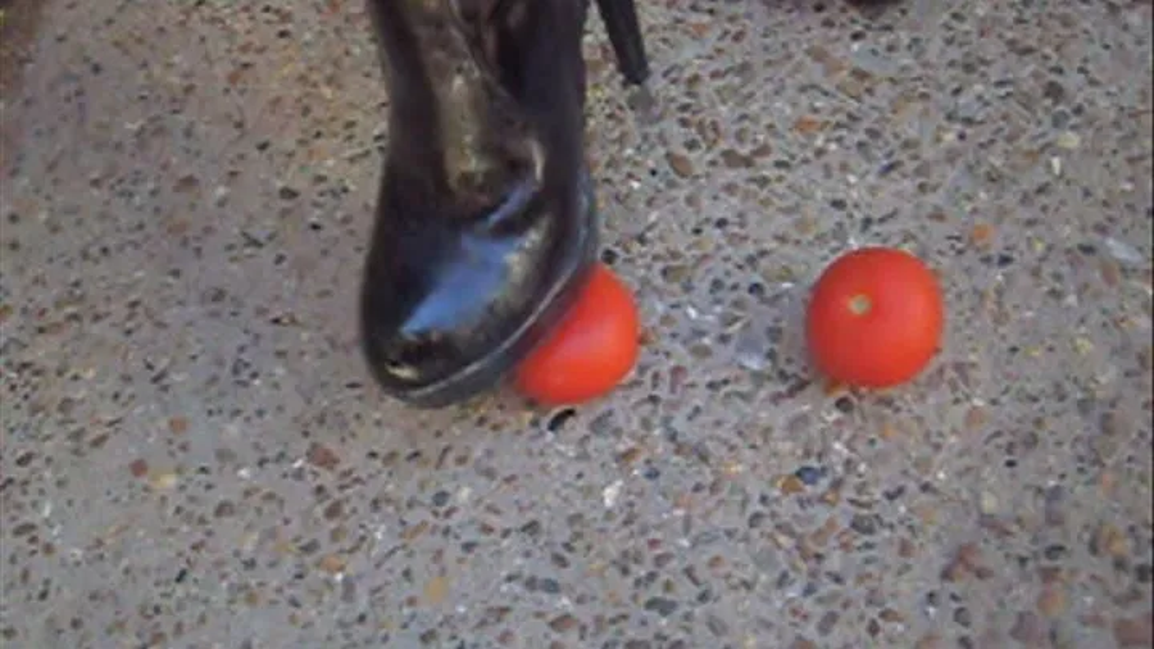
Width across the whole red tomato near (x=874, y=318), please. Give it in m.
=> 0.06 metres
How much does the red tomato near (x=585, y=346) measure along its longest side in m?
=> 0.07 metres
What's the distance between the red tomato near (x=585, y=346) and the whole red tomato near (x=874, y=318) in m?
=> 0.13 metres
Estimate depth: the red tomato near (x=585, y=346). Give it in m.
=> 1.38 metres
